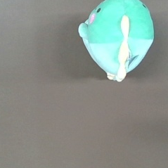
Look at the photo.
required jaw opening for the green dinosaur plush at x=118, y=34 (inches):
4.6
